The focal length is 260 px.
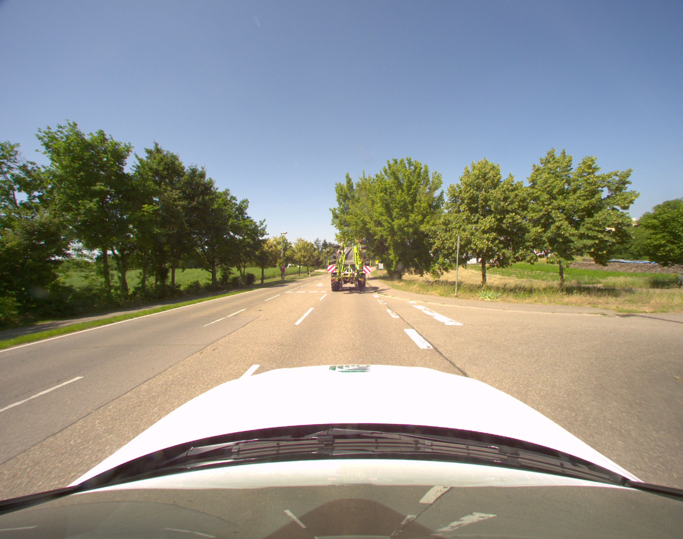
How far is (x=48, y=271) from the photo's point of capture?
1222cm

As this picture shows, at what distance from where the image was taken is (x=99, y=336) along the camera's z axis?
20.0 feet

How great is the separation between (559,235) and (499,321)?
36.2 ft

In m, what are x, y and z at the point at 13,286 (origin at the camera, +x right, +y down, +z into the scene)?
(-14.40, 0.78, 11.04)

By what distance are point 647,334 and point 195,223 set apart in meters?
22.9

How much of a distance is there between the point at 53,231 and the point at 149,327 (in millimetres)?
9868

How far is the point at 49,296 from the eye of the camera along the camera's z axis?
38.2ft

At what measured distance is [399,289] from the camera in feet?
52.9

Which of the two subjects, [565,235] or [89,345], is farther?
[565,235]

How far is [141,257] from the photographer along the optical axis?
18.3 meters

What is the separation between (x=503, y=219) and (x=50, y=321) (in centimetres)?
2383

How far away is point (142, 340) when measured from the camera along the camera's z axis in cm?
580

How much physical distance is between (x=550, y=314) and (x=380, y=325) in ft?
20.5

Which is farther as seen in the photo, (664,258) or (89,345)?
(664,258)

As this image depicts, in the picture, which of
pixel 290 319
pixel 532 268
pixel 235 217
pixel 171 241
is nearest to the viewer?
pixel 290 319

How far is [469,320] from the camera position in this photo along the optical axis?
718 centimetres

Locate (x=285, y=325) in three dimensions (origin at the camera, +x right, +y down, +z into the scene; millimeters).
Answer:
(-1620, 1510, 6841)

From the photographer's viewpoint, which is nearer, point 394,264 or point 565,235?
point 565,235

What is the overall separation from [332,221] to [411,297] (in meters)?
21.6

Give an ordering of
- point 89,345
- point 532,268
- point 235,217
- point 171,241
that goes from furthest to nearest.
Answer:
point 532,268, point 235,217, point 171,241, point 89,345

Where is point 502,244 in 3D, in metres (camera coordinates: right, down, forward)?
(11.95, -1.78, 19.50)

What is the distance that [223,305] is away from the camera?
10678 mm

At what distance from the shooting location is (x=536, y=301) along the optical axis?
36.9ft
